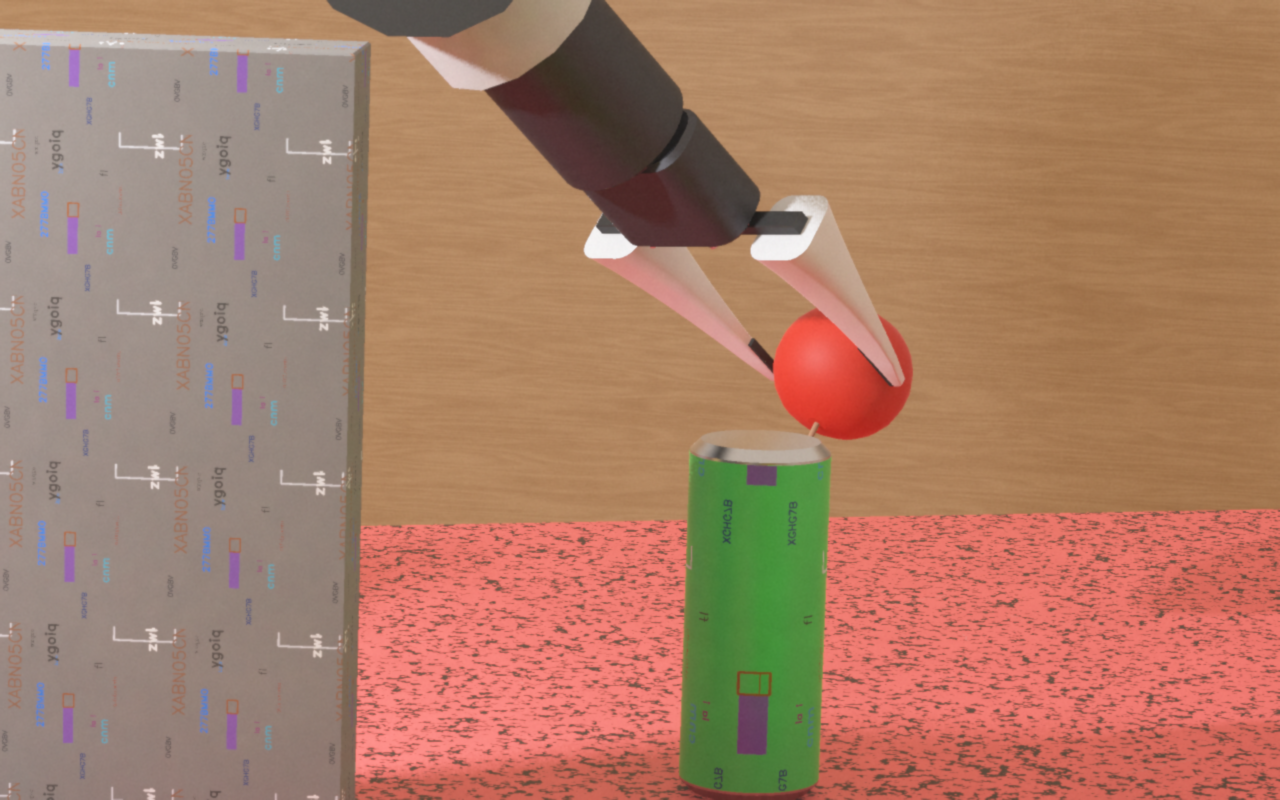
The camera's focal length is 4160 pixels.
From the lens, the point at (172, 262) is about 1.37 metres away.
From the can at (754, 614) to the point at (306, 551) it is 0.22 metres.
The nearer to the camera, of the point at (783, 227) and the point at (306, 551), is the point at (306, 551).
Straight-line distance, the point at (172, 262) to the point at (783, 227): 0.38 metres.
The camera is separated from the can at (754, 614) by 1.54 metres.
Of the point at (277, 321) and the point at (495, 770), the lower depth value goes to the point at (277, 321).
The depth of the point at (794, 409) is 1.77 metres.
